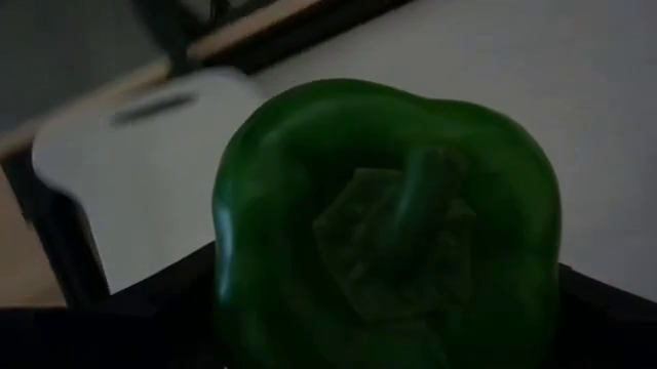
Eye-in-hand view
Query: How far is the fingertip position from the green bell pepper at (385, 236)? In metres, please.
Result: around 0.05 metres
